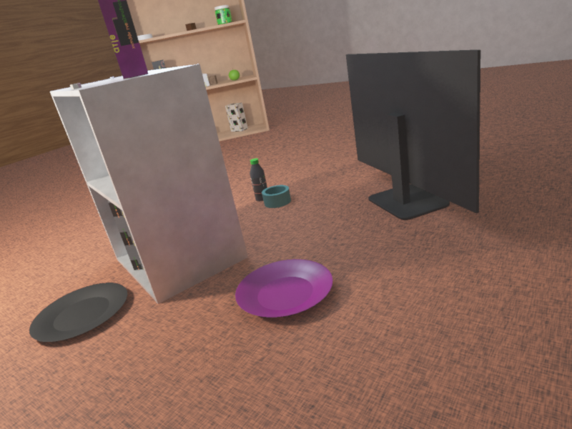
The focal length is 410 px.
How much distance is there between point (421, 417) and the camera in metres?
0.607

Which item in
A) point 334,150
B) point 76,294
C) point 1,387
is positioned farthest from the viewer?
point 334,150

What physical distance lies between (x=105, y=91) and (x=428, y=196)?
0.939m

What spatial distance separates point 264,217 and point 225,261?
31.0cm

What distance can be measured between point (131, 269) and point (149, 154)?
1.376 ft

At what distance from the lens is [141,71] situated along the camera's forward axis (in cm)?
93.3

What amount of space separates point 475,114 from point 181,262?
2.517ft

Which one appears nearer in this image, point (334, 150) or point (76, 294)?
point (76, 294)

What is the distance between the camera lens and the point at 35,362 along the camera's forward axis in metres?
0.892

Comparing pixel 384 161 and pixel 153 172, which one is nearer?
pixel 153 172

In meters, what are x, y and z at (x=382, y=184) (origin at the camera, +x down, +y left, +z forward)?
(-0.108, -0.344, 1.462)

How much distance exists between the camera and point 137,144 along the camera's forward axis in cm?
89.9

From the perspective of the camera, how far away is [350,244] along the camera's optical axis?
1113mm

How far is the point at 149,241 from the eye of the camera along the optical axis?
3.168ft

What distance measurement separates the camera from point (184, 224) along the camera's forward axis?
3.311 feet

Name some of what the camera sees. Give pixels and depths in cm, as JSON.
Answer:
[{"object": "monitor", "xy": [419, 126], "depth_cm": 110.9}, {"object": "bottle", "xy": [257, 179], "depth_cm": 148.8}, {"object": "plate", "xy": [284, 288], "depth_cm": 97.0}]

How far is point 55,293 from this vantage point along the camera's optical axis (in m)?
1.159

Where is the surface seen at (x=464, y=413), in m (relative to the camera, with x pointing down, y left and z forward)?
(0.291, -0.260, 0.601)
